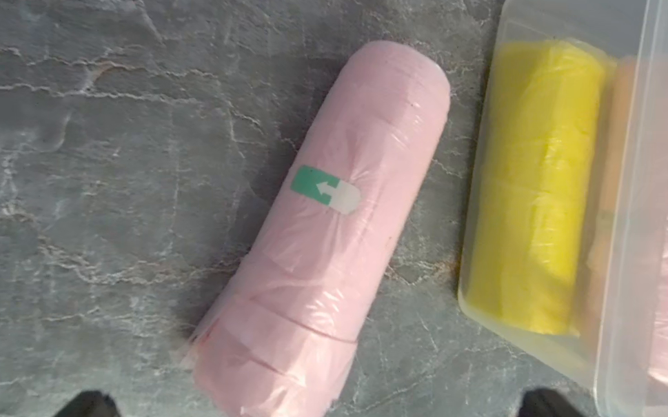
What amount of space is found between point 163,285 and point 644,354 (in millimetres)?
183

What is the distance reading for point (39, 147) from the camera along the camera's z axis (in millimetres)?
149

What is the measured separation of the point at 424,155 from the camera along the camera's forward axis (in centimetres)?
18.4

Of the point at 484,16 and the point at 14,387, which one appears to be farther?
the point at 484,16

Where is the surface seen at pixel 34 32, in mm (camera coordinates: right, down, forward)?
(-99, -55, 143)

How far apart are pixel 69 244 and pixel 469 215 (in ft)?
0.631

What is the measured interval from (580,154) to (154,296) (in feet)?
0.653

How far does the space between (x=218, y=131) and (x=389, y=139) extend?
0.222 feet

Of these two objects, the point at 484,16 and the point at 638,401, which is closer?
the point at 638,401

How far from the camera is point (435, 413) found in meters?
0.276

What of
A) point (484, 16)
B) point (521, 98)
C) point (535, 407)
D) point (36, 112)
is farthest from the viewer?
point (484, 16)

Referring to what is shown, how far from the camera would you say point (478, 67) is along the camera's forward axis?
0.258 m

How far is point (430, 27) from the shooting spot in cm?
23.4

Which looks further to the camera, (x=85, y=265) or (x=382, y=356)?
(x=382, y=356)

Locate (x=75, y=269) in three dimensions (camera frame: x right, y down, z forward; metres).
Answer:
(-0.092, 0.020, 0.162)

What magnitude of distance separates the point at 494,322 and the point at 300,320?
12.6 centimetres

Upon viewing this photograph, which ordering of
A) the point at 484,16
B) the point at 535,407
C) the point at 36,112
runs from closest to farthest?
the point at 535,407 < the point at 36,112 < the point at 484,16

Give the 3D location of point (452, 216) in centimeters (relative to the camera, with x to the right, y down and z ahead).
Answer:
(6.4, 0.2, 26.2)

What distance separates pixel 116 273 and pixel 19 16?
3.50 inches

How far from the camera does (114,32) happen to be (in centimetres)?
15.5

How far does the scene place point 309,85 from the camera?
0.201 metres

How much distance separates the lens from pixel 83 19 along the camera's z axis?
0.491ft

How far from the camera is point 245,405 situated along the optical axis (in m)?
0.156
